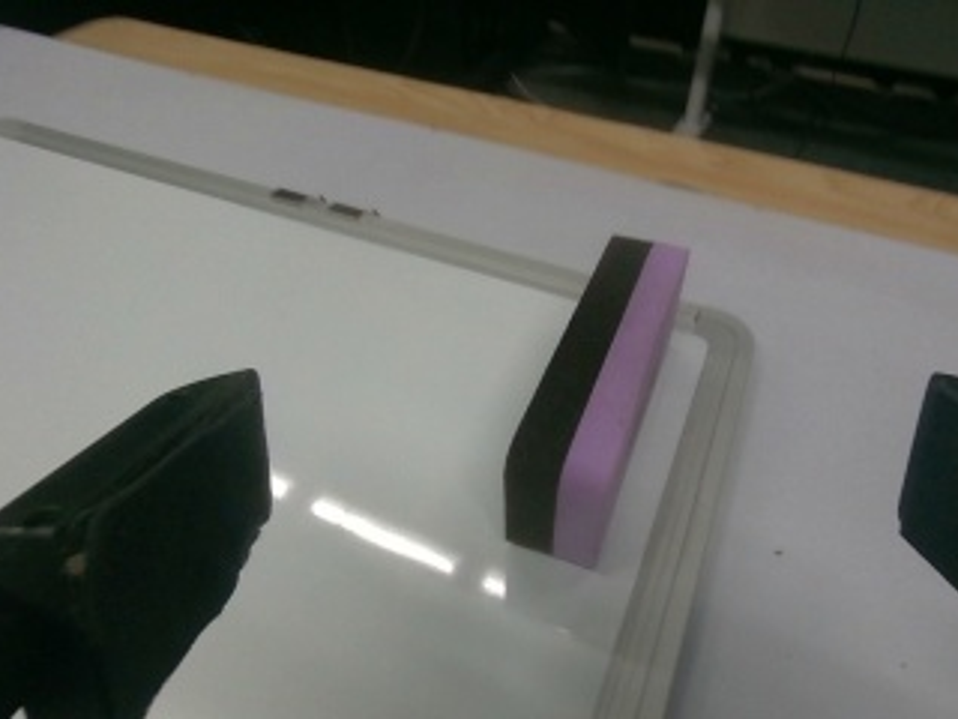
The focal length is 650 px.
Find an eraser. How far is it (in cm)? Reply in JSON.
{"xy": [582, 420], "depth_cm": 17.7}
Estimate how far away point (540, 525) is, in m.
0.190
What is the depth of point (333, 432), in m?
0.234
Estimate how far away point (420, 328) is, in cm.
27.0
